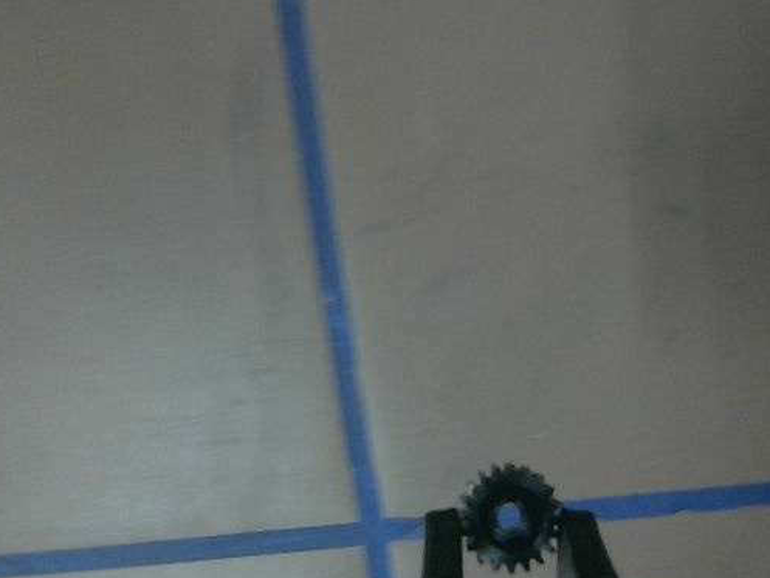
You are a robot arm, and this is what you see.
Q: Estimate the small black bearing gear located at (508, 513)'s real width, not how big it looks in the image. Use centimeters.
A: approx. 2.0 cm
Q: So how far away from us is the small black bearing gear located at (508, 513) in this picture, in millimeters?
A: approx. 154 mm
